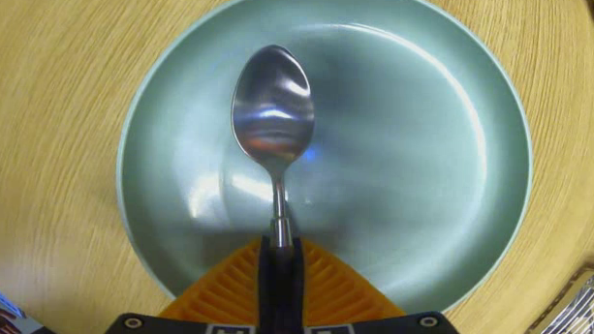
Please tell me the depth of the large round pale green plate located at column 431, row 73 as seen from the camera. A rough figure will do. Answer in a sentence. From where the picture was taken, the large round pale green plate located at column 431, row 73 is about 16 centimeters away.
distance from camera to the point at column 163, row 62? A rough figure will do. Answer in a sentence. Relative to the camera, the point at column 163, row 62 sits at a depth of 13 centimeters.
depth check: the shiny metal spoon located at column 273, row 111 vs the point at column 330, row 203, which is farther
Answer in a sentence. In terms of distance to the camera, between the shiny metal spoon located at column 273, row 111 and the point at column 330, row 203 the larger belongs to the point at column 330, row 203.
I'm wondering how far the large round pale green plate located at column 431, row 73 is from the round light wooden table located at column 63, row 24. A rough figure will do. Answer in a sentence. Taking depth into account, the round light wooden table located at column 63, row 24 and the large round pale green plate located at column 431, row 73 are 25 centimeters apart.
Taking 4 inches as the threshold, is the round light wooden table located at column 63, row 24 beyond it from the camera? yes
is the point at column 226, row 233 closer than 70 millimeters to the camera no
